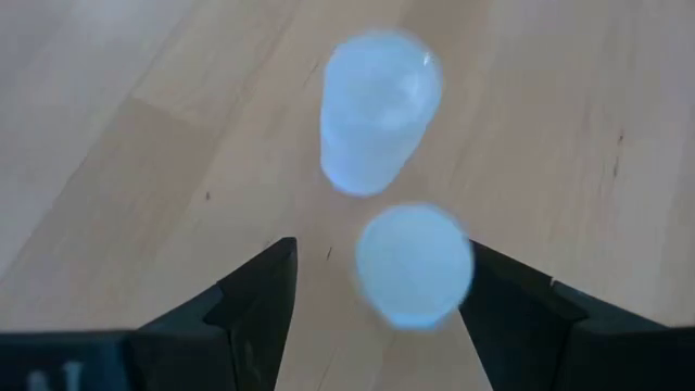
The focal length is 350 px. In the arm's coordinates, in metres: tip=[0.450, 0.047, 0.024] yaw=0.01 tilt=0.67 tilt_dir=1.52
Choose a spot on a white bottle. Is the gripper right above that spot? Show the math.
White bottle: pixel (382, 76)
Going straight down, the gripper lands at: (380, 251)
Gap right in the image ≈ -0.004 m
Gap up in the image ≈ 0.039 m
Image right, in the arm's axes = (cos(yaw), sin(yaw)) = (cos(0.01), sin(0.01)) = (1.000, 0.010)
Image up, in the arm's axes = (-sin(yaw), cos(yaw)) = (-0.010, 1.000)
Move = gap right × image right + gap up × image up = -0.004 × (1.000, 0.010) + 0.039 × (-0.010, 1.000) = (-0.004, 0.039) m
Goal = tip + move = (0.450, 0.047) + (-0.004, 0.039) = (0.446, 0.086) m
Length of the move = √((-0.004)² + 0.039²) = 0.039 m
Lined up (within 0.02 m)? 0.039 ≥ 0.02, so no
